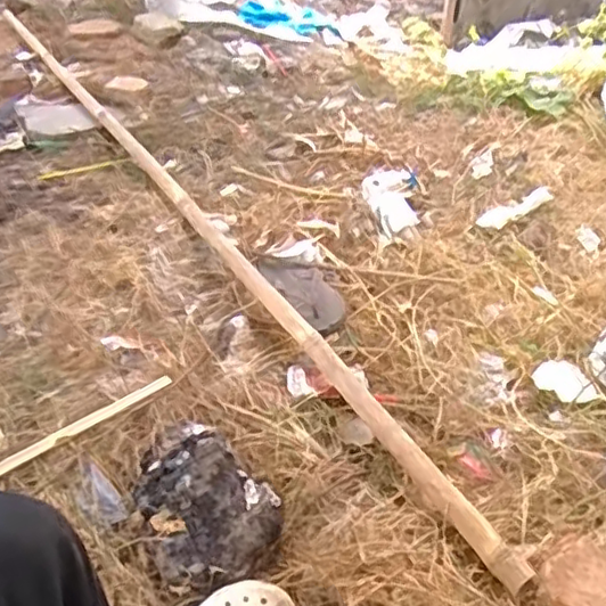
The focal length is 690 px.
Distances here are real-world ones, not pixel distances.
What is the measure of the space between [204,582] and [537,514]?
0.462m

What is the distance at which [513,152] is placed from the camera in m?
1.671

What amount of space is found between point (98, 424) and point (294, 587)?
1.286 ft

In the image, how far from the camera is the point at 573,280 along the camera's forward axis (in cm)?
131.8

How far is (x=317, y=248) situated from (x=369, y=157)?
0.408 m

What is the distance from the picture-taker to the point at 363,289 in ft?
4.346

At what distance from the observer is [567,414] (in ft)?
3.571

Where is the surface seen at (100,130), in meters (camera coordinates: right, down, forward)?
(-0.525, -0.448, 1.800)

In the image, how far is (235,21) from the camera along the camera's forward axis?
8.726ft

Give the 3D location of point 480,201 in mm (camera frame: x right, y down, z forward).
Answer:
(393, -226, 1535)

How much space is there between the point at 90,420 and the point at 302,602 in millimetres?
424

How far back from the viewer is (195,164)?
66.43 inches

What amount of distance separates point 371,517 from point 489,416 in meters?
0.284

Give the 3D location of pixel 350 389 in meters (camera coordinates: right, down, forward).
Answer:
(0.075, 0.136, 1.092)

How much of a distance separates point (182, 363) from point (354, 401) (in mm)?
310

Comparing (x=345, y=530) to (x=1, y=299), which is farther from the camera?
(x=1, y=299)

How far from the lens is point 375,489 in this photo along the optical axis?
972mm

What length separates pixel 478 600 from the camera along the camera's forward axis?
84.7cm

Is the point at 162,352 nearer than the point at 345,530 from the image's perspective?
No

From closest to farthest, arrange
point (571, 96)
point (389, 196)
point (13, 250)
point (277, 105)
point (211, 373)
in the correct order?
point (211, 373)
point (13, 250)
point (389, 196)
point (571, 96)
point (277, 105)

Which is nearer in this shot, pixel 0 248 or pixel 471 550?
pixel 471 550

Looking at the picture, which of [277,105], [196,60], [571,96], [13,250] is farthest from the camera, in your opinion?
[196,60]

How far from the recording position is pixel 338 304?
1254mm
